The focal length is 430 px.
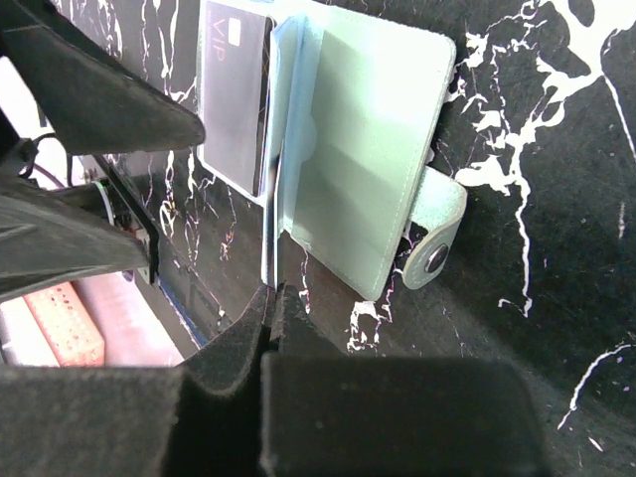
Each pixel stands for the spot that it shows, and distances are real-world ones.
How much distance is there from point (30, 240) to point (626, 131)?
17.4 cm

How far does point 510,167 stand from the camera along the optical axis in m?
0.134

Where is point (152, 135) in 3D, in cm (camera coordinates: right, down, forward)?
(-7.7, -4.8, 19.7)

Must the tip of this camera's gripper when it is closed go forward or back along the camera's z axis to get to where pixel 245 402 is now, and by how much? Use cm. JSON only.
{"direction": "back", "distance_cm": 8.7}

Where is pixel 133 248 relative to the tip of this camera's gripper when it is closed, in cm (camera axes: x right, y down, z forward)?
(-4.6, -1.6, -1.1)

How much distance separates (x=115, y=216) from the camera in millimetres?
443

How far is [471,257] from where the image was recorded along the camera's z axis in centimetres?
15.2

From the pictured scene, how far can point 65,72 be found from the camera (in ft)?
0.583

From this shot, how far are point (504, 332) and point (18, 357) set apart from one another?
2.755m

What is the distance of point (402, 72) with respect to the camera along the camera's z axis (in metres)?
0.142

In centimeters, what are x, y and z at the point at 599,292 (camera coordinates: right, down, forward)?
(7.9, 1.5, 12.4)

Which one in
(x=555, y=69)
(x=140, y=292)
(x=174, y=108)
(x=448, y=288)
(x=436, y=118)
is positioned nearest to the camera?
(x=555, y=69)

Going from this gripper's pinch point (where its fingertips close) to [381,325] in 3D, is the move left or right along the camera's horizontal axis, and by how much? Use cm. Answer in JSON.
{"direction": "right", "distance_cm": 4.3}

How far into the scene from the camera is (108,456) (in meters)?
0.028

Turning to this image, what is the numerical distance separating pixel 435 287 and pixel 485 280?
21mm

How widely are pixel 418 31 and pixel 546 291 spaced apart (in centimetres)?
9.1

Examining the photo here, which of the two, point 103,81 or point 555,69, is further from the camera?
point 103,81

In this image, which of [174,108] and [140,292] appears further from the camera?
[140,292]

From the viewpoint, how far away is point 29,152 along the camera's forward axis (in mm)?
205

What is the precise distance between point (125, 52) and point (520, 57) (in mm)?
317

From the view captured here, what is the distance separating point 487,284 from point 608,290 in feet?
0.117

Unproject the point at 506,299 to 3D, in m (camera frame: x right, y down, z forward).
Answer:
(0.063, 0.020, 0.146)

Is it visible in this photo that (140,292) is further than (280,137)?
Yes

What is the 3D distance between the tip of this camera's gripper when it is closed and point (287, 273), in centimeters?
9.3

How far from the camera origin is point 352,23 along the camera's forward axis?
6.20 inches

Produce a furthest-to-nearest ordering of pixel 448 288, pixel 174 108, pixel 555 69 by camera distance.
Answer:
pixel 174 108
pixel 448 288
pixel 555 69

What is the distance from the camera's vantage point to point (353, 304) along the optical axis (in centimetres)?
20.6
